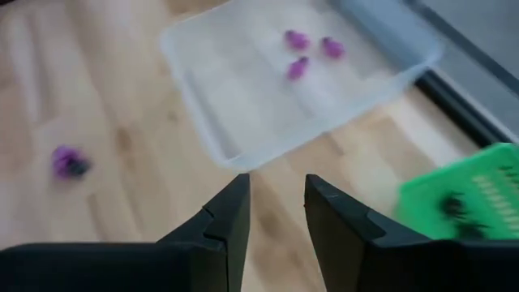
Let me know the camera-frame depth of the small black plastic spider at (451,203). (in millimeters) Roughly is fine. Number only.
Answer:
257
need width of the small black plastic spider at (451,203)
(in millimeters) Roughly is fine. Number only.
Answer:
22
